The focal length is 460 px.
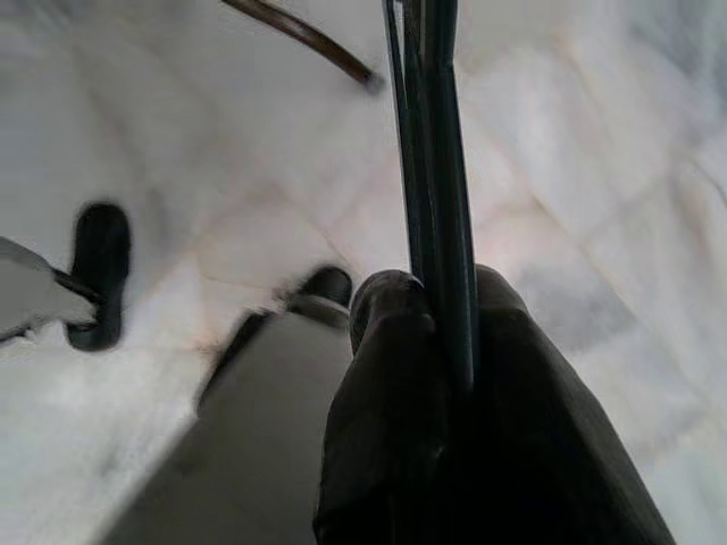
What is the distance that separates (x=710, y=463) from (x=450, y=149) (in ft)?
2.719

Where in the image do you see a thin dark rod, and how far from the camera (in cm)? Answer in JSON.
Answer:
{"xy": [437, 136], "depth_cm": 7.1}

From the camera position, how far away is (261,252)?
1.958ft

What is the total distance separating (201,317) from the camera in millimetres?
602

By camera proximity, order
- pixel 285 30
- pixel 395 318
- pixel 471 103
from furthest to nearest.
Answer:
pixel 471 103 → pixel 285 30 → pixel 395 318

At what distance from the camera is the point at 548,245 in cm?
61.7

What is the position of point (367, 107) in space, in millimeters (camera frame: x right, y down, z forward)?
(3, -205, 582)

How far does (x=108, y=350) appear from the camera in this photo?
1.957 ft

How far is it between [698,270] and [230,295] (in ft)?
2.104

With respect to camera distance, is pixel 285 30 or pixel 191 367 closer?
pixel 285 30

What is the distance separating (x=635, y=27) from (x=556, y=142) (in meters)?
0.179

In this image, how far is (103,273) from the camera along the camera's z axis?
552 mm

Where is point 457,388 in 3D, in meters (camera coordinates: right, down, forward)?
(0.013, 0.017, 0.063)

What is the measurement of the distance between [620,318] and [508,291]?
643mm

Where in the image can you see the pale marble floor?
(172, 114)

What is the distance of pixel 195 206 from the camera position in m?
0.588

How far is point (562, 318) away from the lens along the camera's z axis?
2.060ft

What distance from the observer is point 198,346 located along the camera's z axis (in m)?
0.605

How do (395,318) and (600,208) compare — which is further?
(600,208)
